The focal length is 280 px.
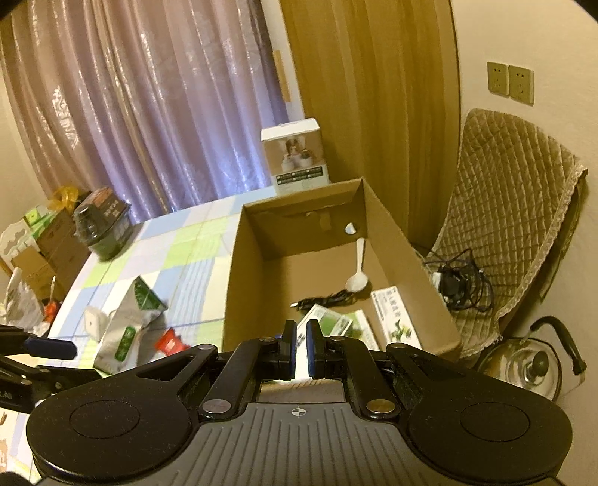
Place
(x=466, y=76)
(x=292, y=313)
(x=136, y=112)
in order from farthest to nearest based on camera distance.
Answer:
1. (x=136, y=112)
2. (x=466, y=76)
3. (x=292, y=313)

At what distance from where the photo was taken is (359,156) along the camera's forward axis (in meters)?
0.777

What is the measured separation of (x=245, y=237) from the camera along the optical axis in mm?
446

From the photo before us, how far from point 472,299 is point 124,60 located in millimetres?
1939

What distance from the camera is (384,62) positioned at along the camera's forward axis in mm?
599

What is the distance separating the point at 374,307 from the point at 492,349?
0.355 meters

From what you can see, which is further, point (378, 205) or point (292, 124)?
point (292, 124)

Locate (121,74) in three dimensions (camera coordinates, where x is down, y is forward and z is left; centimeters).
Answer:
(-102.4, 107.0, 97.9)

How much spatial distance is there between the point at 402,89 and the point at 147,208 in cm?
158.1

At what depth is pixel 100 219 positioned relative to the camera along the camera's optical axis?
62.6 centimetres

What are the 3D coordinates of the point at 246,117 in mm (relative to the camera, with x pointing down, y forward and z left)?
(-794, 1408, 286)

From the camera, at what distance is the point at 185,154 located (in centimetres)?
148.9

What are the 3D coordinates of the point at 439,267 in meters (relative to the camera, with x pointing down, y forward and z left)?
(0.026, 0.819, -0.454)

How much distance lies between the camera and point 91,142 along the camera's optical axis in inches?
50.79

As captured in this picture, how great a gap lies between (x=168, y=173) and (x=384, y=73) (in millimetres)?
1369

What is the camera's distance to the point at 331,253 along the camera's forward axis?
0.524 meters

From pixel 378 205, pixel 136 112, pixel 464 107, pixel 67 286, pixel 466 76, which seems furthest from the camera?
pixel 136 112

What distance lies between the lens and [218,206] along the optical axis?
777 millimetres

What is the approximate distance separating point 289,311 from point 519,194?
0.579 m

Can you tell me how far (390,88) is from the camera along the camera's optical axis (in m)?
0.650

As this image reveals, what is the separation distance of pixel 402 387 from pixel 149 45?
175.3 centimetres

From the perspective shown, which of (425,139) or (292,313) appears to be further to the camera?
(425,139)
